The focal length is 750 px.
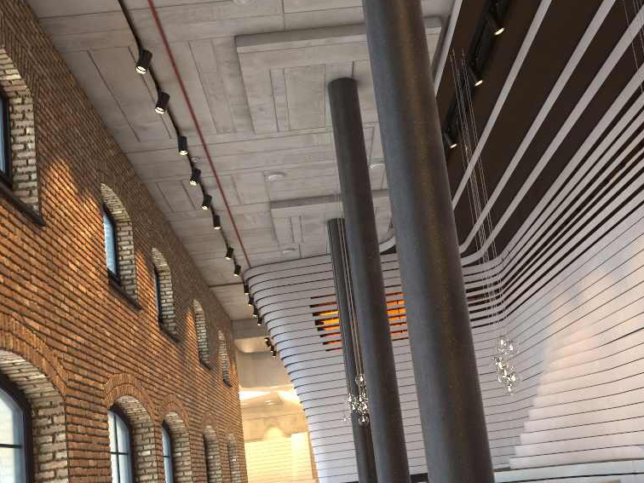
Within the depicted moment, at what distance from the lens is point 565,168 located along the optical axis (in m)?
11.8

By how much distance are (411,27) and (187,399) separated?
10381 mm

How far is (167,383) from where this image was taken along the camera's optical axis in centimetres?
1211

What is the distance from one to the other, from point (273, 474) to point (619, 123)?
2799cm

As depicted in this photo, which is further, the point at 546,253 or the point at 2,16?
the point at 546,253

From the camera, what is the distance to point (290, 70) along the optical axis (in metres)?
9.34

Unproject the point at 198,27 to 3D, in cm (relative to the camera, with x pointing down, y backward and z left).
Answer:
(-230, -856, 133)

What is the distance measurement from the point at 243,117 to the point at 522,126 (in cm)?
401

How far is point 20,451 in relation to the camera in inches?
268

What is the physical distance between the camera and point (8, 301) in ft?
20.2

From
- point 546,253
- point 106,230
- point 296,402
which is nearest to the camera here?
point 106,230

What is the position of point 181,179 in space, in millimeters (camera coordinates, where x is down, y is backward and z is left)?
(-987, -12450, 2279)

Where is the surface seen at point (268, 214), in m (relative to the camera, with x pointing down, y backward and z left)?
(-0.50, -14.52, 1.01)

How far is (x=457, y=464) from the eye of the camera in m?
4.04

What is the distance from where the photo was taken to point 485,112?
35.8 ft

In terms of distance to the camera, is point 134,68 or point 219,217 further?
point 219,217

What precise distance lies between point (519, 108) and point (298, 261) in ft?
26.9

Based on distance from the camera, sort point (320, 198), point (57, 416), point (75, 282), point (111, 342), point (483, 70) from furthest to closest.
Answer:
1. point (320, 198)
2. point (483, 70)
3. point (111, 342)
4. point (75, 282)
5. point (57, 416)

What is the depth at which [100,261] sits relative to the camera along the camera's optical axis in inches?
360

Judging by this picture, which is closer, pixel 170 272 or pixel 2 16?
pixel 2 16

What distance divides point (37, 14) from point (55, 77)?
26.1 inches

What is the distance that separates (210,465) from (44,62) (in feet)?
37.2

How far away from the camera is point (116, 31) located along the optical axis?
27.8 feet
